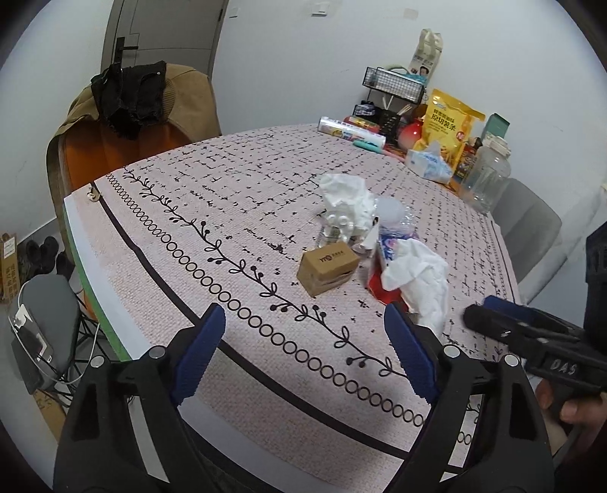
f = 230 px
Question: Distance to pixel x=206, y=84 exceeds distance to the cardboard box at x=327, y=267 by how much? Give it in meters. No need to be exact. Number only.
Answer: 0.35

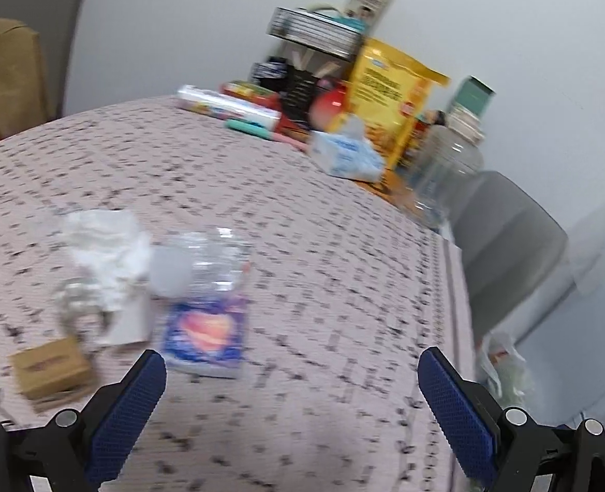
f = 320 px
Question: Distance to the tissue pack at x=344, y=154 exceeds distance to the crumpled white tissue at x=106, y=241 by how much? Give it in meters. No need to be exact. Number only.
Answer: 0.36

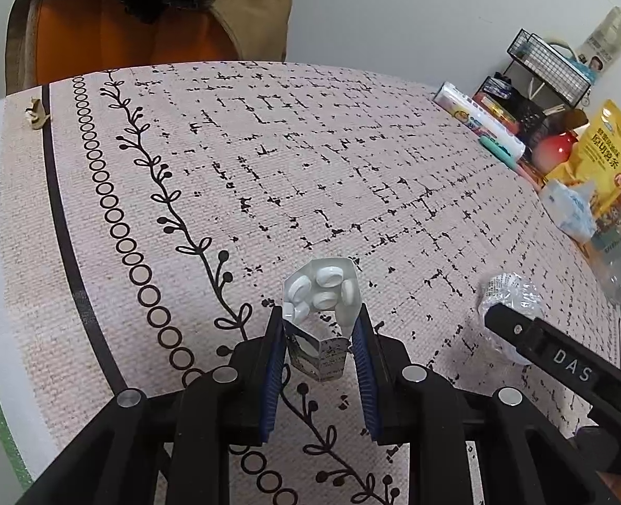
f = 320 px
Question: Distance to the pale pink tablecloth at x=369, y=161 exceeds distance to pixel x=159, y=425 by how much? Give it in meters. No need to be exact. Number only.
Answer: 0.22

